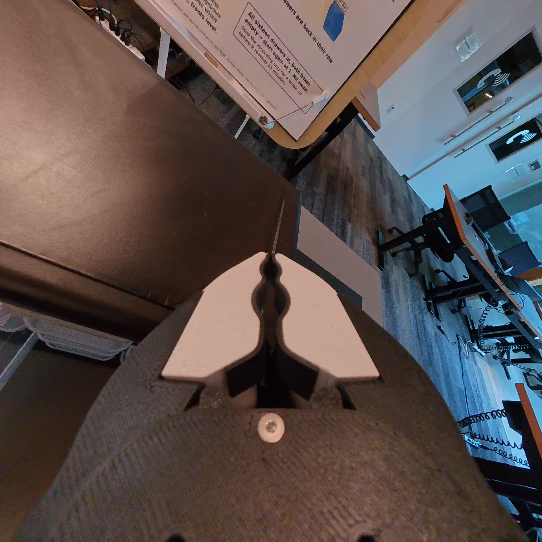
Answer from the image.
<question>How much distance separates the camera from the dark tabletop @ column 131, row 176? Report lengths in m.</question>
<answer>0.115</answer>
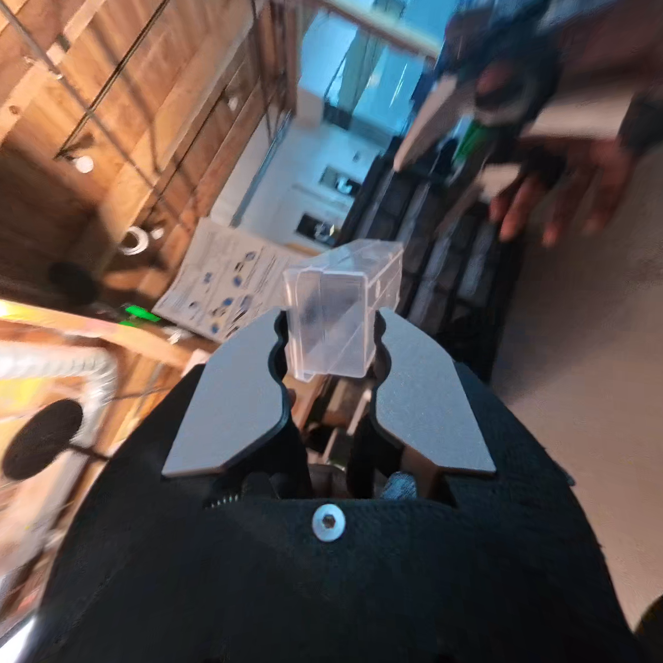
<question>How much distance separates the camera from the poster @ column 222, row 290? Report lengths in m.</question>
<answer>0.705</answer>
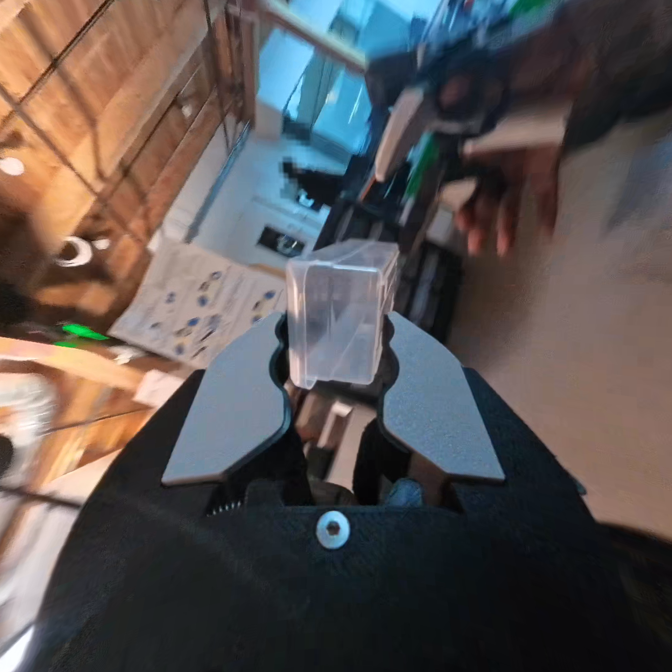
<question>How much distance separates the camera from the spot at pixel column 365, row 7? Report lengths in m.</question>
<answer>4.595</answer>
